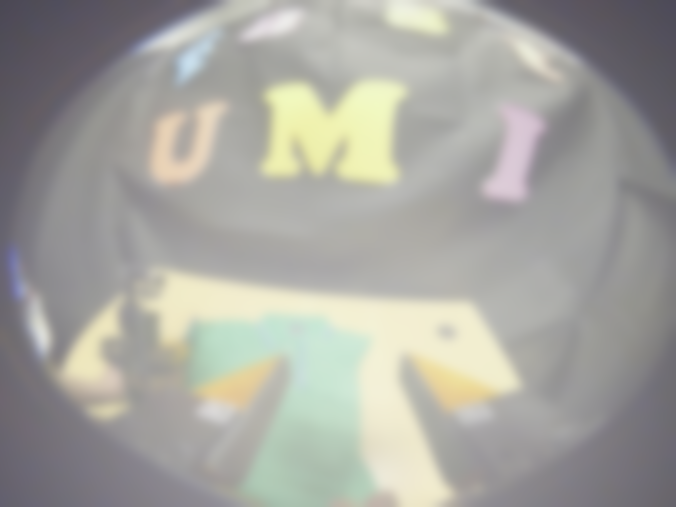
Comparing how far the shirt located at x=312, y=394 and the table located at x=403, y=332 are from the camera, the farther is the table.
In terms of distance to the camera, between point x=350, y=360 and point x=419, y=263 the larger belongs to point x=419, y=263.
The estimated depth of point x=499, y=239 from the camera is 0.49 metres.
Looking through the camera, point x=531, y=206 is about 0.42 metres away.
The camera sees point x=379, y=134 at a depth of 0.43 metres.
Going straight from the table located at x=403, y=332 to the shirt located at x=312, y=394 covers 0.29 metres.
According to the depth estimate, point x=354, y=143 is 0.46 metres from the camera.
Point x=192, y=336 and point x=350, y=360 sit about 0.36 metres from each other.
